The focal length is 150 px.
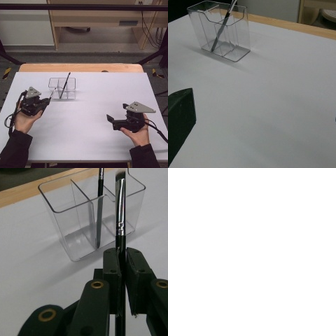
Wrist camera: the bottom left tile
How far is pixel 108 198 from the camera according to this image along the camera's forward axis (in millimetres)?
175

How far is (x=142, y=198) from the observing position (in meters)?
0.205

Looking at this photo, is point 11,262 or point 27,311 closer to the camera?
point 27,311

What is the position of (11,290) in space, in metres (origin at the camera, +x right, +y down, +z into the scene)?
(-0.101, 0.054, 0.230)

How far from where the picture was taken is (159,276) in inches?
8.31

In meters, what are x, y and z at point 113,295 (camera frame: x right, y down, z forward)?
(0.015, 0.022, 0.075)

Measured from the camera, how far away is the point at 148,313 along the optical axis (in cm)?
7.3

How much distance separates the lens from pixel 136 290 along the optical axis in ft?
0.244

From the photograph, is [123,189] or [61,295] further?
[61,295]

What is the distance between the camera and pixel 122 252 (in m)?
0.087

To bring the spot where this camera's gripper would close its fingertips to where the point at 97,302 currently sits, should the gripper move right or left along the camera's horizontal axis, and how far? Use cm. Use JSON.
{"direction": "left", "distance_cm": 2.1}

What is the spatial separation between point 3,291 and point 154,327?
22.1 cm

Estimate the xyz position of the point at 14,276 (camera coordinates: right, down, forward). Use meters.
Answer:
(-0.102, 0.036, 0.243)

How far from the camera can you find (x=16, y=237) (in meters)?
0.287

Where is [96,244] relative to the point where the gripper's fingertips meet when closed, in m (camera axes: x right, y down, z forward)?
(-0.005, -0.019, 0.125)

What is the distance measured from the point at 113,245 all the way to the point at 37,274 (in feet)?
0.418

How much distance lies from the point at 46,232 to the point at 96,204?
0.456 feet

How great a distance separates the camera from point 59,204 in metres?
0.205

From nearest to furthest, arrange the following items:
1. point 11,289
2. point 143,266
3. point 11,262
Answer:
point 143,266
point 11,289
point 11,262

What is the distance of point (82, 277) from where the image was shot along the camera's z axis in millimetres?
227

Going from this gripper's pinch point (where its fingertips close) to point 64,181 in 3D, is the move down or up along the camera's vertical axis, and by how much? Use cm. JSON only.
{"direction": "up", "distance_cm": 9.8}

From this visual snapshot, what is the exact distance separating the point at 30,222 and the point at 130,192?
0.193 meters

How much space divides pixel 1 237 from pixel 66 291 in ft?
0.534

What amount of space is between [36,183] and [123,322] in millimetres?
421

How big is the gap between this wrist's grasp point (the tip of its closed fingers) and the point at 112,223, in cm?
11.4

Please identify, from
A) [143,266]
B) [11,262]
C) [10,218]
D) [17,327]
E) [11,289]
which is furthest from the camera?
[10,218]

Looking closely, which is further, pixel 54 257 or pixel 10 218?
pixel 10 218
